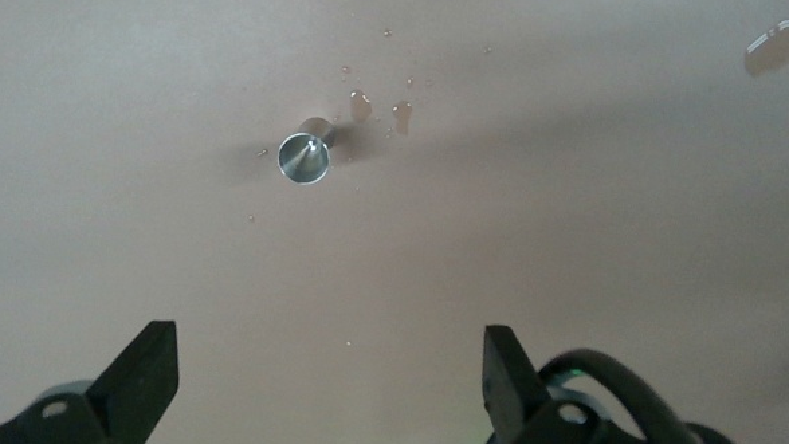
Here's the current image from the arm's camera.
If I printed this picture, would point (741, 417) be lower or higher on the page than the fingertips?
Lower.
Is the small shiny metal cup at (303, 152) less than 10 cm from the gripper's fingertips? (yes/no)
No.
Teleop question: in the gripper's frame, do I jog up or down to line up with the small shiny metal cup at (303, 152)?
Up.
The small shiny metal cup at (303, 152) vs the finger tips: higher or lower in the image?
Higher.
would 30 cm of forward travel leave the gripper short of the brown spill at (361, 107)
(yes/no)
Yes.
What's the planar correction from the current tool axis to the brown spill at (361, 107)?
0.7 cm right, then 7.7 cm up.
